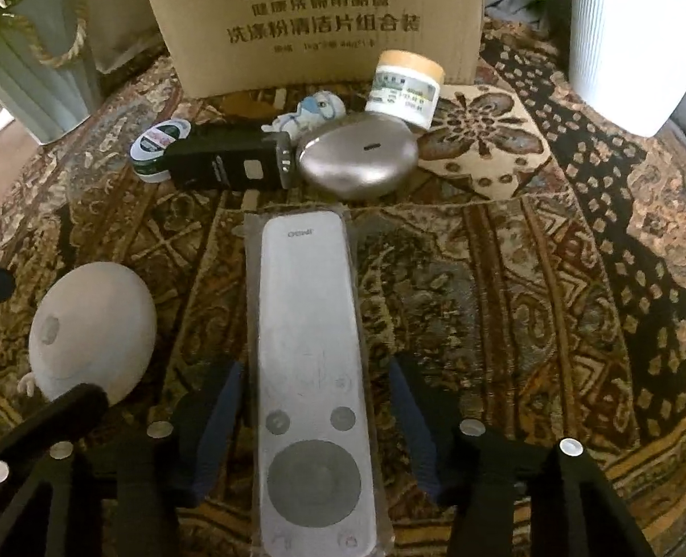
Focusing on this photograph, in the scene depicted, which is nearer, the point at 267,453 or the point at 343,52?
the point at 267,453

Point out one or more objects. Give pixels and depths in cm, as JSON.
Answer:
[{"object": "plastic-wrapped white remote", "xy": [308, 362], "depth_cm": 12.4}, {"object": "patterned rug", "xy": [506, 277], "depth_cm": 14.5}]

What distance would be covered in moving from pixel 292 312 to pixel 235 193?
8.7cm

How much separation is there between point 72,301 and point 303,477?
11.7cm

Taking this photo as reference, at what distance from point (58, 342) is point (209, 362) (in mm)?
67

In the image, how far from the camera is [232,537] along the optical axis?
0.094m

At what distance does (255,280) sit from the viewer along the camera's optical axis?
0.478 feet

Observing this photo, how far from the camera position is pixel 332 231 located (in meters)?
0.151

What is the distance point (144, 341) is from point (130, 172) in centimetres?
14.7

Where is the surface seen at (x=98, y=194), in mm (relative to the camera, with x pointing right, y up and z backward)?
(-169, 58, -195)

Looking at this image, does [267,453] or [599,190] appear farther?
[599,190]

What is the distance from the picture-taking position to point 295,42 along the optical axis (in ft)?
0.676

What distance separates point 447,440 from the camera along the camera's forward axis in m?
0.076

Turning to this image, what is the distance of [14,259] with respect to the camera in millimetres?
170

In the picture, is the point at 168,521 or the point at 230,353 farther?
the point at 230,353

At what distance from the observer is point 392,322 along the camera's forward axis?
0.138m

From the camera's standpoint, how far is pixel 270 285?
14.0cm

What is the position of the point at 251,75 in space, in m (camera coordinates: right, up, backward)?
(-0.067, 0.156, -0.229)
